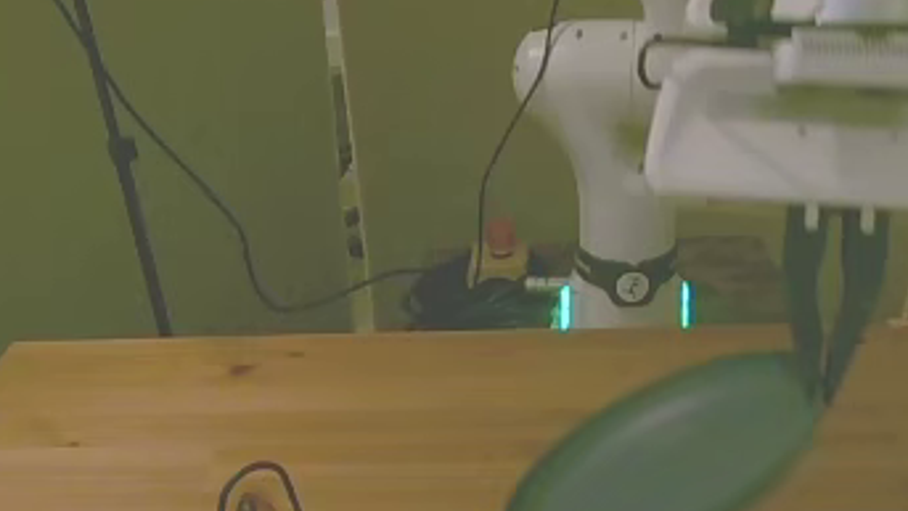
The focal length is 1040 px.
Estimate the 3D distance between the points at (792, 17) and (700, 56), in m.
0.05
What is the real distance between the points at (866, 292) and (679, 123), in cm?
12.7
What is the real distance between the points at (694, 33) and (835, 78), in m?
0.07
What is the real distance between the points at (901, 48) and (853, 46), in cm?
2.4
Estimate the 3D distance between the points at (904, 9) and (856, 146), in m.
0.07
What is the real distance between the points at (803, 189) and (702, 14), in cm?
10.0
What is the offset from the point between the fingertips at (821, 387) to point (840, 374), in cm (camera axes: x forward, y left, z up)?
-1.2, -0.5, 0.6
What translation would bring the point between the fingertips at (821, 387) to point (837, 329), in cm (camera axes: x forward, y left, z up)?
-1.1, -0.4, 2.9
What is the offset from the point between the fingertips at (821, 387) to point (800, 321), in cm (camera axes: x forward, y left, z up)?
-0.8, 1.3, 3.3
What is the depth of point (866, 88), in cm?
51.4
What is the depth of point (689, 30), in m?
0.52
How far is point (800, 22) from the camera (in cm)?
50.0
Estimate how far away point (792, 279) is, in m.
0.52
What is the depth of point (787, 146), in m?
0.52
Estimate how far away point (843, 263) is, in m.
0.52
